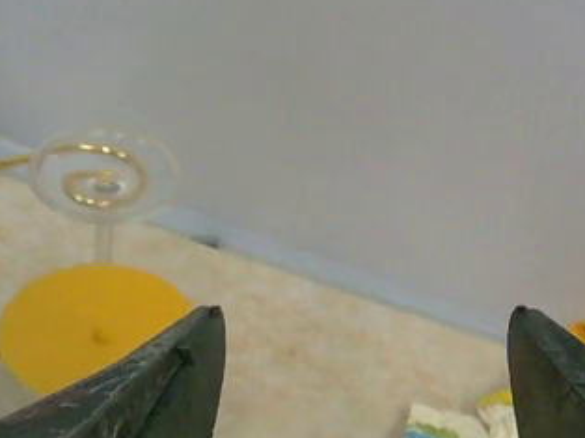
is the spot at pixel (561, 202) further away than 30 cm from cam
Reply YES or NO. YES
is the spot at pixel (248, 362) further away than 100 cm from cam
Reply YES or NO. NO
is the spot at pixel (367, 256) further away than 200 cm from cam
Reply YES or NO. NO
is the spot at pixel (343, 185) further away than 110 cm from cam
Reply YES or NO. NO
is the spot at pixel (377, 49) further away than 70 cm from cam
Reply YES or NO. NO
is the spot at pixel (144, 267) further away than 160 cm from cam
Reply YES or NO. NO
